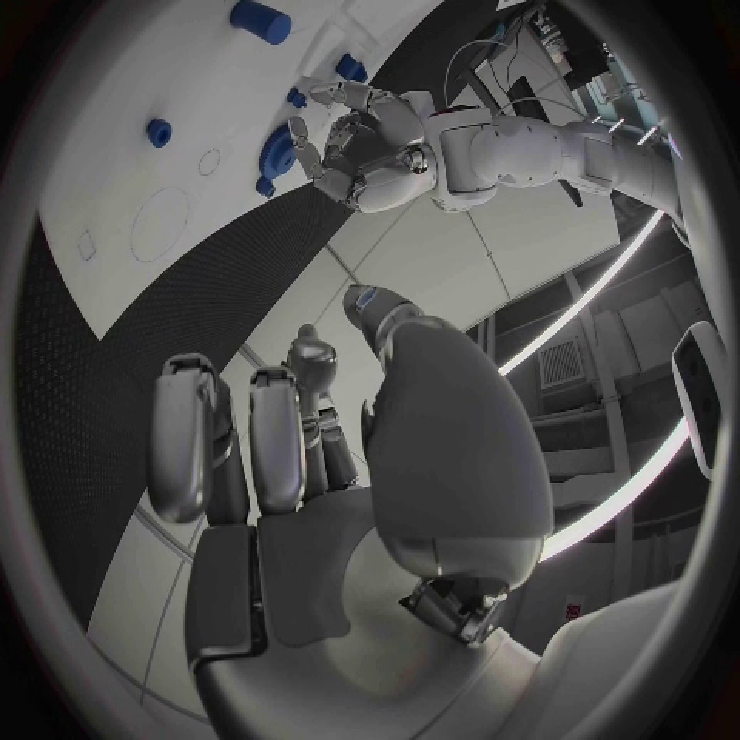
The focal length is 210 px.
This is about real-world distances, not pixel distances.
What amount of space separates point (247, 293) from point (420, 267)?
0.90 metres

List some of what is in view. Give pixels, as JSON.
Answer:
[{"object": "board", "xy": [139, 187]}]

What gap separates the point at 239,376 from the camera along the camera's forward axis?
1074mm

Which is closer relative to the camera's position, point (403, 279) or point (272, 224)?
point (272, 224)

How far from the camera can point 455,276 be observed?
1074mm

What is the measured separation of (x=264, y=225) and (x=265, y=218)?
2.0cm

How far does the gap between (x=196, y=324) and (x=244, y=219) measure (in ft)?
0.60

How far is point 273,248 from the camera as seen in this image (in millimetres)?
431

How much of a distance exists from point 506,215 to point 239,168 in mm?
1248

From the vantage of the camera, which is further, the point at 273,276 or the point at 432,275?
the point at 432,275

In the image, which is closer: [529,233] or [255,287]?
[255,287]

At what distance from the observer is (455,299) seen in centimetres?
111.8

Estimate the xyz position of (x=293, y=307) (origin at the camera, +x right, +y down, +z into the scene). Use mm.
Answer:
(-384, -259, 1058)

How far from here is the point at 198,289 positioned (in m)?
0.25

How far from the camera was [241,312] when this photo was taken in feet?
1.67

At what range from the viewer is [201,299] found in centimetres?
27.6

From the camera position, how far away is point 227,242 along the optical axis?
0.812 feet

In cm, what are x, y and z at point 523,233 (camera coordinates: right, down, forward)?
(90.0, -61.2, 88.2)
